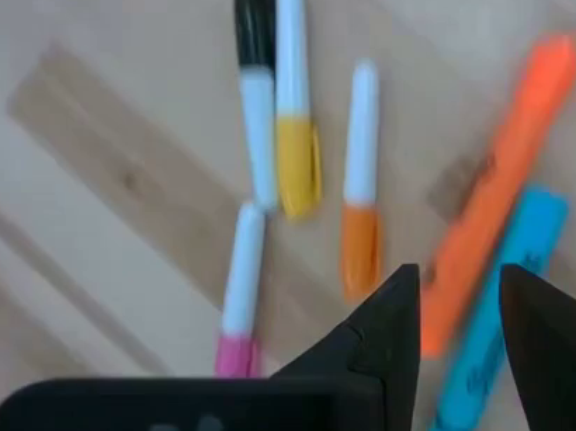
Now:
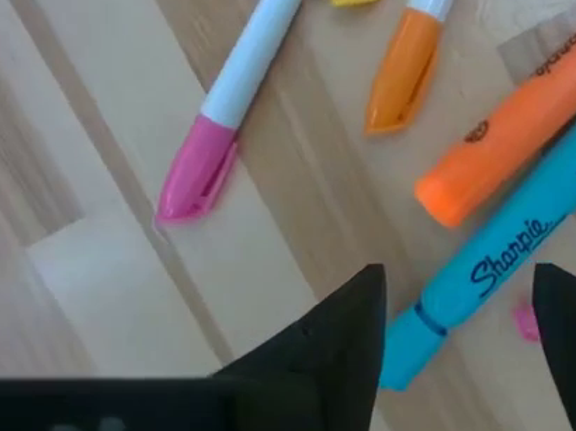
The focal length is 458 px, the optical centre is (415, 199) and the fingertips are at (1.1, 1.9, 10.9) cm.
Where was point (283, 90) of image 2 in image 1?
[276, 286]
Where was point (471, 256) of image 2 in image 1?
[462, 370]
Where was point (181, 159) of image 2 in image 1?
[221, 368]
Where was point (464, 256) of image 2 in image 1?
[458, 371]
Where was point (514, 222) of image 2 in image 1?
[483, 334]
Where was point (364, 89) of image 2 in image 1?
[336, 266]
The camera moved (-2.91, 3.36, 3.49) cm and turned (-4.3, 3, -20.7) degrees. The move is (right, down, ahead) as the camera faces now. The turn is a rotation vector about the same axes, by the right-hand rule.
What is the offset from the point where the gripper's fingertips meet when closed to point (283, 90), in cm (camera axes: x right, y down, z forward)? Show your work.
In image 1: (276, 286)
Lens distortion: small
Corrected for the turn = (276, 286) rotated by (4.3, -3, 20.7) degrees = (235, 193)
Disparity in y = 193 − 90 = 103 px
Pixels from centre = 193 − 199 = -6 px
Depth = (focal length × move down − pixels from centre × move ahead) / disparity = (458 × 3.36 − (-6) × 3.49) / 103 = (1538.88 − (-20.94)) / 103 = 1559.82 / 103 = 15.1 cm
Right of the camera = (x − centre x) × depth / focal length = (283 − 415) × 15.1 / 458 = -4.4 cm
Down from the camera = (y − centre y) × depth / focal length = (90 − 199) × 15.1 / 458 = -3.6 cm
Offset = (right, down, depth) − fingertips = (-4.4, -3.6, 15.1) − (1.1, 1.9, 10.9) = (-5.5, -5.5, 4.2) cm
Would closing now pinch that exact spot? no
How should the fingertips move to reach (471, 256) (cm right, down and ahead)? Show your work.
In image 1: (462, 370)
Lens distortion: small
Corrected for the turn = (462, 370) rotated by (4.3, -3, 20.7) degrees = (382, 334)
Disparity in x = 382 − 471 = -89 px
Pixels from centre = 382 − 415 = -33 px
Depth = (focal length × move right − pixels from centre × move ahead) / disparity = (458 × (-2.91) − (-33) × 3.49) / (-89) = (-1332.78 − (-115.17)) / (-89) = -1217.61 / (-89) = 13.7 cm
Right of the camera = (x − centre x) × depth / focal length = (471 − 415) × 13.7 / 458 = 1.7 cm
Down from the camera = (y − centre y) × depth / focal length = (256 − 199) × 13.7 / 458 = 1.7 cm
Offset = (right, down, depth) − fingertips = (1.7, 1.7, 13.7) − (1.1, 1.9, 10.9) = (0.6, -0.2, 2.8) cm
Would closing now pinch that exact spot? no
